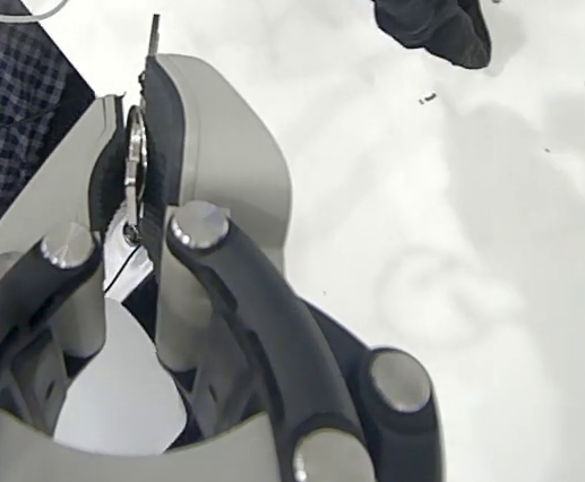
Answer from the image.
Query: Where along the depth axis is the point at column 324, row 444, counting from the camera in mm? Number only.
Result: 72
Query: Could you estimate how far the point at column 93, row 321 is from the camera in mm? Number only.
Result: 88
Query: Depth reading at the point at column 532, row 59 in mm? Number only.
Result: 386
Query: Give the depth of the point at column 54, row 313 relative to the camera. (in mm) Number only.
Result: 78
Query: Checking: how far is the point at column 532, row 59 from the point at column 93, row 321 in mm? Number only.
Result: 379
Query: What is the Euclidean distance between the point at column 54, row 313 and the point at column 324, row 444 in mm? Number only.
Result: 40
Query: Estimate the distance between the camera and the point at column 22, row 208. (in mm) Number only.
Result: 91
